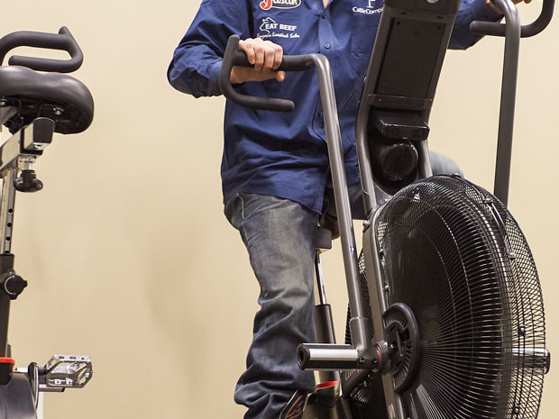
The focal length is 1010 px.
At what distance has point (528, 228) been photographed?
3.45m

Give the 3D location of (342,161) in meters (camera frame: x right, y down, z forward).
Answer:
(0.13, -0.10, 2.10)

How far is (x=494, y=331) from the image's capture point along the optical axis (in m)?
1.68

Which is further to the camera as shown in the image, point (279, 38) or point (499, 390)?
point (279, 38)

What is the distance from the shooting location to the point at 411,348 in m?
1.83

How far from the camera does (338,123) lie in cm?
227

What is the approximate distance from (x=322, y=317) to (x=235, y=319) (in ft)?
2.60

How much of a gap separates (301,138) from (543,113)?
54.3 inches

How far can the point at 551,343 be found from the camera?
3.43 m

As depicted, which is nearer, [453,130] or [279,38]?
[279,38]

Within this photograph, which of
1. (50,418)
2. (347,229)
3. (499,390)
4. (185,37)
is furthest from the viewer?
(50,418)

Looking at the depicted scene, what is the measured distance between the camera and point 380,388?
1.96 metres

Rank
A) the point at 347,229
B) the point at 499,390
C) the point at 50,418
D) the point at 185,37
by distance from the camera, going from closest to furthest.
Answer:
the point at 499,390 → the point at 347,229 → the point at 185,37 → the point at 50,418

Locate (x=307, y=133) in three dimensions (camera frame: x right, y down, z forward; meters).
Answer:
(0.07, -0.19, 2.48)

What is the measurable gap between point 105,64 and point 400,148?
1370 mm

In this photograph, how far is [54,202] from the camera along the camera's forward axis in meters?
3.08

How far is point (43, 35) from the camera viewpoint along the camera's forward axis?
241cm

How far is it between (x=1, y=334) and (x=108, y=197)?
1.13m

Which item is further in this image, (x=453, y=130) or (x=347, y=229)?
(x=453, y=130)

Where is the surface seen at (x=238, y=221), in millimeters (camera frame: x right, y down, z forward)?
(-98, 28, 2480)

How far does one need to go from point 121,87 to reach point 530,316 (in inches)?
72.4

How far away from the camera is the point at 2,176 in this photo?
2.21 m

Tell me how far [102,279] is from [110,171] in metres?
0.33
